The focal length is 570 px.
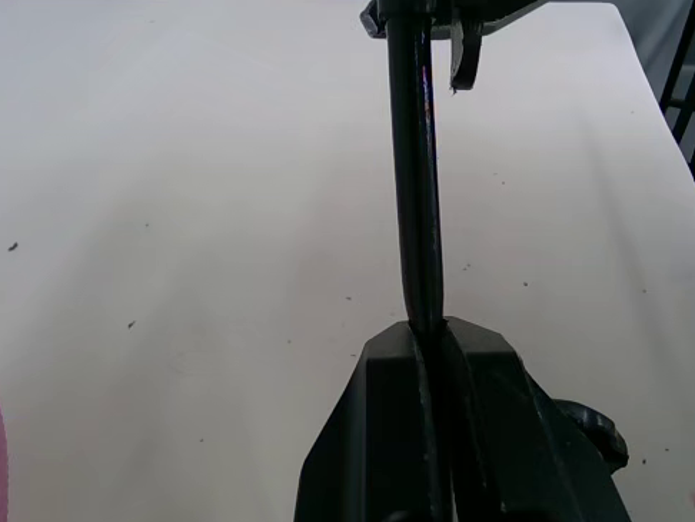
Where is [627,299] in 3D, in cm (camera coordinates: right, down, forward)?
(11.6, 1.6, 22.7)

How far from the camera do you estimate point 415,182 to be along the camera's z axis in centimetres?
8.9

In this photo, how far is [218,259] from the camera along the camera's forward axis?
0.874 ft

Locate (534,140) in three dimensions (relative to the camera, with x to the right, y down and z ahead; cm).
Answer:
(11.0, -7.0, 32.6)

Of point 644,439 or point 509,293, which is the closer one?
point 644,439

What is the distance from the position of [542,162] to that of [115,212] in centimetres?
23.4

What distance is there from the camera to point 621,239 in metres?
0.254

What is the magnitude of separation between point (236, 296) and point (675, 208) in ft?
0.706

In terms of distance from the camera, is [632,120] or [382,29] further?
[632,120]

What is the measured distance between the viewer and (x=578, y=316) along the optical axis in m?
0.222

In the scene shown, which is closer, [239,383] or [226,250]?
[239,383]

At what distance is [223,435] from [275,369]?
0.031 metres

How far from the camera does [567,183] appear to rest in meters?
0.291

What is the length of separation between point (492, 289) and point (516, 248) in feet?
0.101

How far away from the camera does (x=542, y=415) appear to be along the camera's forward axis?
0.214 ft

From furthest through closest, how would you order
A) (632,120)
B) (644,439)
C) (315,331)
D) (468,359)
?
(632,120)
(315,331)
(644,439)
(468,359)

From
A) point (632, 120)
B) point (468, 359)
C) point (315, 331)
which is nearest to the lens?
point (468, 359)

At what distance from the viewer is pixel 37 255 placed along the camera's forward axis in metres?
0.283

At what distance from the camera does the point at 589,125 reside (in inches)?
13.18

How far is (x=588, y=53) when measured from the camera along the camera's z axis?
1.348 ft

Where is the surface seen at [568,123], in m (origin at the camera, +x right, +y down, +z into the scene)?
(0.135, -0.084, 0.338)

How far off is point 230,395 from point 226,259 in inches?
3.07

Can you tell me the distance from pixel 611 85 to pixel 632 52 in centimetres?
5.8
